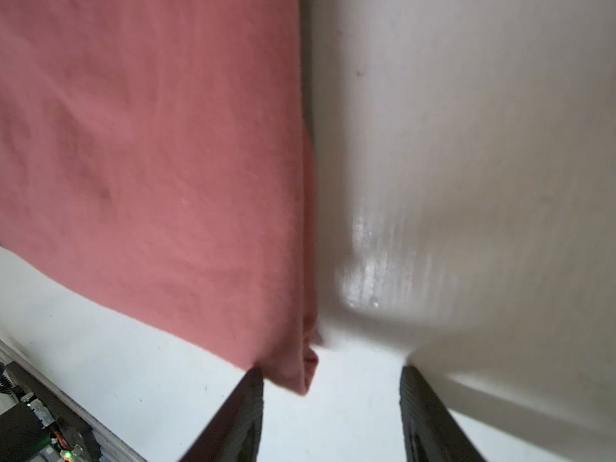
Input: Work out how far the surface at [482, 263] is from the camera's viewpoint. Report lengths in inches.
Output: around 2.7 in
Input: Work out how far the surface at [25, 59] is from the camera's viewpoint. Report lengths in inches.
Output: around 3.6 in
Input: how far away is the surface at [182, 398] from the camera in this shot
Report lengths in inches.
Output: around 7.5 in
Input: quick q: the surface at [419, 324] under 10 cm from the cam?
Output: yes
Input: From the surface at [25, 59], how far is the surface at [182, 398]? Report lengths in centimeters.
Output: around 18.2 cm
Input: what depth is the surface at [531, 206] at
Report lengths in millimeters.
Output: around 59 mm
